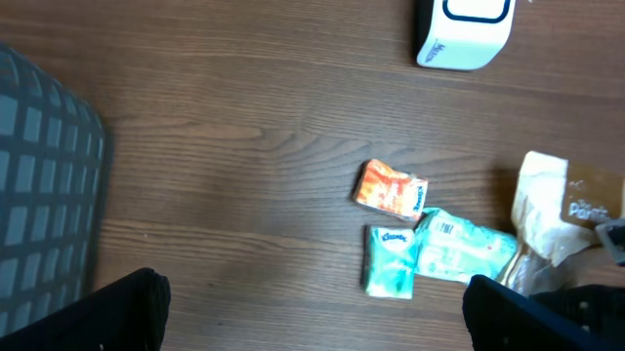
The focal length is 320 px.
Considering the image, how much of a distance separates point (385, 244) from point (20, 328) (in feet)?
1.045

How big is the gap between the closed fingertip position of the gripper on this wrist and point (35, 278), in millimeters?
263

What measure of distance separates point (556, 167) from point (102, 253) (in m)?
0.529

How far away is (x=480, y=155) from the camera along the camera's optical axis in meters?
0.396

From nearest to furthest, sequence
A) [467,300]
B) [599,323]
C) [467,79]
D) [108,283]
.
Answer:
[467,300] < [599,323] < [108,283] < [467,79]

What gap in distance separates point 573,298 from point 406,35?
0.342 metres

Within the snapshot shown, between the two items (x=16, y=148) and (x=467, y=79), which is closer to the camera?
(x=16, y=148)

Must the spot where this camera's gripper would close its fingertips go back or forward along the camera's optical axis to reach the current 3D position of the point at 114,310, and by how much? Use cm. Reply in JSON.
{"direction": "back", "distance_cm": 2.1}

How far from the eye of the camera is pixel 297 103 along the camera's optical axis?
385 millimetres

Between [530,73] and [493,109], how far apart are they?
0.074 metres

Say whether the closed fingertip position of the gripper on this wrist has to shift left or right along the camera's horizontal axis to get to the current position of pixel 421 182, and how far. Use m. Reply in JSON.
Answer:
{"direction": "right", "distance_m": 0.122}

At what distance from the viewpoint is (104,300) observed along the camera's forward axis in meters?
0.071

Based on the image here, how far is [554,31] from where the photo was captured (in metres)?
0.420

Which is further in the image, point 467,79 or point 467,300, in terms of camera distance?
point 467,79

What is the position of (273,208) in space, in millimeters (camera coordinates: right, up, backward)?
(-47, -37, -371)

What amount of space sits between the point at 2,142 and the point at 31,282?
11.1 centimetres

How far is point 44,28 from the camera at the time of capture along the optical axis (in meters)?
0.372

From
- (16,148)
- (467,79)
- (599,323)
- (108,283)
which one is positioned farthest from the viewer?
(467,79)

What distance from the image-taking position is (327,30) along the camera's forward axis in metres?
0.397

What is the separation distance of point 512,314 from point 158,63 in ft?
1.371

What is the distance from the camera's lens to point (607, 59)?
0.421 metres

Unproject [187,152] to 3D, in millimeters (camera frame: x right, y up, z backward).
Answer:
(-149, 28, -370)

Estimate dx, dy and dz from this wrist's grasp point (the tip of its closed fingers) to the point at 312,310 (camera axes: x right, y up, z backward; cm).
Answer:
(0.0, -12.0, -26.8)

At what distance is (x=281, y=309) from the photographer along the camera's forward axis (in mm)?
361

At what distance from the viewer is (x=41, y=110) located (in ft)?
0.751

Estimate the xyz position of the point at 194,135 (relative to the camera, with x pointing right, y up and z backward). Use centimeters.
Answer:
(-14.0, 4.9, -37.3)
